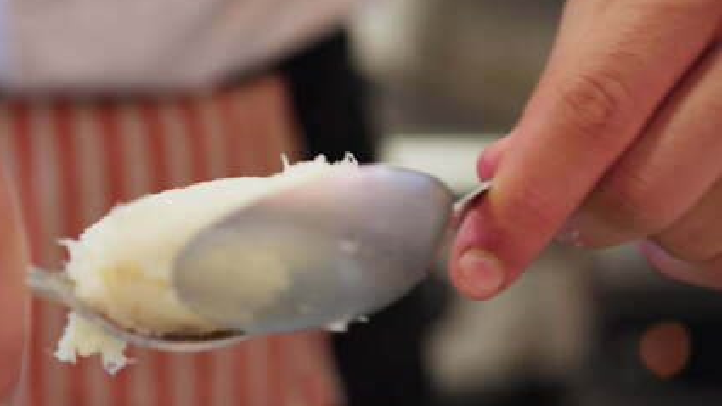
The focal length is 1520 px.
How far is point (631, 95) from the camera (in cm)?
36.3
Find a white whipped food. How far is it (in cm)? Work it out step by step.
Position in the image: (152, 252)
Edges: (56, 354), (349, 157)
Size in the image = sqrt((349 - 56)**2 + (354 - 157)**2) = 353 px
Physical size ~ 8.0 cm
Distance from the camera = focal length * physical size / size in the image = 1520 * 8.0 / 353 = 34.4 cm
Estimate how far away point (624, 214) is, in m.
0.378
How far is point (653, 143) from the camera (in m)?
0.371
